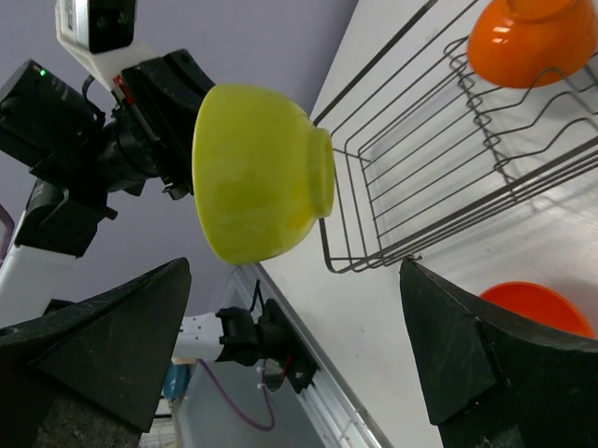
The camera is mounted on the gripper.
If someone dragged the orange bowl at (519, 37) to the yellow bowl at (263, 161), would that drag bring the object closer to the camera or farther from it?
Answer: closer
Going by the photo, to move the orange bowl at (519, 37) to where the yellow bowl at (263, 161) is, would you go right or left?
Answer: left
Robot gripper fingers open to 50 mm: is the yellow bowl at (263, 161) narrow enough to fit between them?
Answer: nope
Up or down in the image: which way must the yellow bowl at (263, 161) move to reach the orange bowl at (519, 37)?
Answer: up
